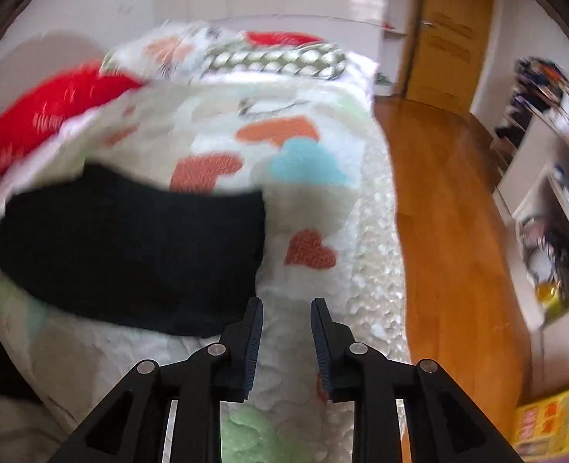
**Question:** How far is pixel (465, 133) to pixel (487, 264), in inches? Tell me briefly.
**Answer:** Going straight from pixel (465, 133) to pixel (487, 264) covers 64.0 inches.

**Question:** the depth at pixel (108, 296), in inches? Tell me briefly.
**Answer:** Pixel (108, 296) appears at a camera distance of 6.5 inches.

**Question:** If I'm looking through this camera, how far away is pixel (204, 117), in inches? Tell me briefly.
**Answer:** Measured from the camera, pixel (204, 117) is 15.0 inches away.

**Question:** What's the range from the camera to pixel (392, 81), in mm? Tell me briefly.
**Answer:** Relative to the camera, pixel (392, 81) sits at a depth of 1936 millimetres.

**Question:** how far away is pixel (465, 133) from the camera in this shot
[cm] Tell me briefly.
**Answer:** Relative to the camera, pixel (465, 133) sits at a depth of 166.7 centimetres.

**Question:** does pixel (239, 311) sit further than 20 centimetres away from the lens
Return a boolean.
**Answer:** False

